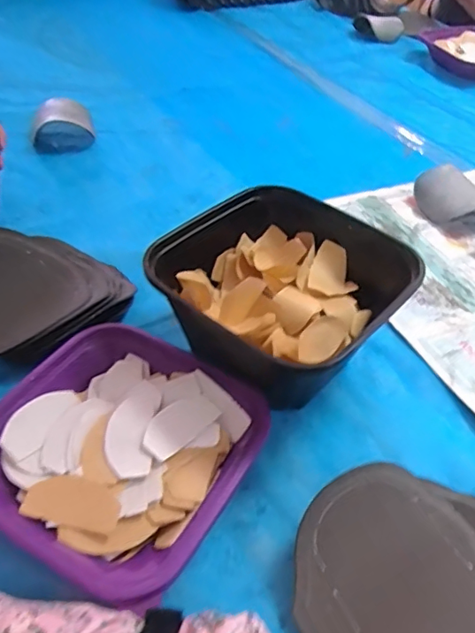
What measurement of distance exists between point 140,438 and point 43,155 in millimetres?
586

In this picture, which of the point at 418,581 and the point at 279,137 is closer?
the point at 418,581

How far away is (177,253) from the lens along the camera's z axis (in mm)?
459

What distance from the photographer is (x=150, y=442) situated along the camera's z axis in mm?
380

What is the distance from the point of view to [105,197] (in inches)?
26.65

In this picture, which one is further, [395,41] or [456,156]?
[395,41]

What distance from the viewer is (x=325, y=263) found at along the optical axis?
19.21 inches

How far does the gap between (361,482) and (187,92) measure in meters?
0.826

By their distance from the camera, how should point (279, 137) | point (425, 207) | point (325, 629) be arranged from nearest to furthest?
point (325, 629)
point (425, 207)
point (279, 137)

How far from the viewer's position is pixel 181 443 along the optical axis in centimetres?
38.7

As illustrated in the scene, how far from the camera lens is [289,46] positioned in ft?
3.755

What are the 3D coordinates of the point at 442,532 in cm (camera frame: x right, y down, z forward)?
(14.3, 15.1, 36.1)

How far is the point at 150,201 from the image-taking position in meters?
0.683

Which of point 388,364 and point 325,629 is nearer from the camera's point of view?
point 325,629

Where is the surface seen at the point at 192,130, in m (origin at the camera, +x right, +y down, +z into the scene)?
(-0.072, -0.295, 0.865)

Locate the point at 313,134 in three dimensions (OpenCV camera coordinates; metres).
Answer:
(0.120, -0.286, 0.856)

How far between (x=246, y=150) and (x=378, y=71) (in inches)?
16.91

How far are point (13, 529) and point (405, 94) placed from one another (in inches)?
37.04

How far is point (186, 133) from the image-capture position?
2.778 ft

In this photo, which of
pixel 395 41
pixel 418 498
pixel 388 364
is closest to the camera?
pixel 418 498

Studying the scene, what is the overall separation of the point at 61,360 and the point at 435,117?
75.7 centimetres

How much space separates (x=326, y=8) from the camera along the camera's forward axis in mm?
1289

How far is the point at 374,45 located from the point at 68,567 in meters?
1.168
